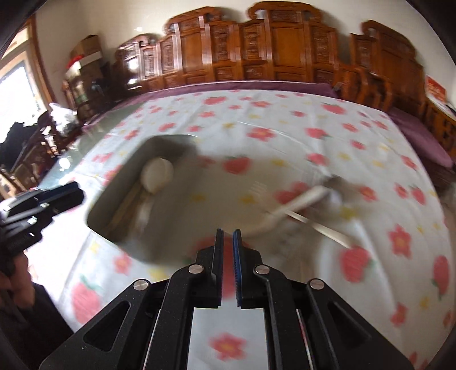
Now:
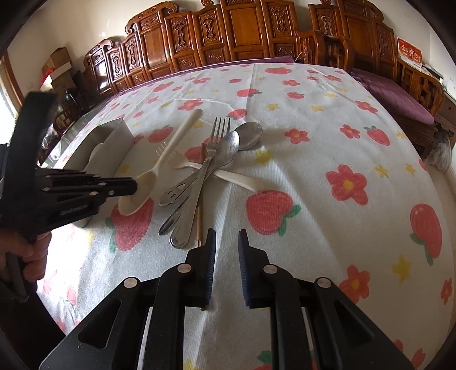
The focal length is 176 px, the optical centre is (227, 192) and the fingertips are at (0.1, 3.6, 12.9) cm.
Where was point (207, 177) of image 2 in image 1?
[304, 228]
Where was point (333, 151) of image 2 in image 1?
[391, 211]
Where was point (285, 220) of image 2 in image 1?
[366, 271]
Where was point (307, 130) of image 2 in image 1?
[374, 188]
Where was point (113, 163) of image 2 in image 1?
[183, 189]
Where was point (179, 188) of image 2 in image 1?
[282, 238]
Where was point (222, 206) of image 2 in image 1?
[320, 258]
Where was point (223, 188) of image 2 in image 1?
[318, 241]
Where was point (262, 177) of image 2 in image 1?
[349, 234]
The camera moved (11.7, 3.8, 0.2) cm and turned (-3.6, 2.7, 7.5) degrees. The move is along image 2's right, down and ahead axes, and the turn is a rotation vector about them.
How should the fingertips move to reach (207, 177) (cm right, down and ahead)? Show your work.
In image 1: (304, 228)
Lens distortion: too large to triangulate
Depth by eye ≈ 20.0 cm
Right of the camera = (x - centre x) * depth / focal length = (207 - 227) * 20.0 / 176 = -2.3 cm
Down from the camera = (y - centre y) * depth / focal length = (177 - 192) * 20.0 / 176 = -1.7 cm
Offset = (right, down, depth) - fingertips = (-2.3, -1.7, 20.0) - (0.1, 3.6, 12.9) = (-2.4, -5.3, 7.1) cm
Would closing now pinch that exact spot? no
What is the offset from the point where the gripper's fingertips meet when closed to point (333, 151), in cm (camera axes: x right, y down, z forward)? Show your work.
In image 1: (391, 211)
Lens distortion: too large to triangulate
Depth by eye ≈ 19.4 cm
Right of the camera ≈ 13.7 cm
Down from the camera ≈ -5.3 cm
Offset = (right, down, depth) - fingertips = (13.7, -5.3, 19.4) - (0.1, 3.6, 12.9) = (13.6, -8.9, 6.5) cm
Would closing now pinch that exact spot? no
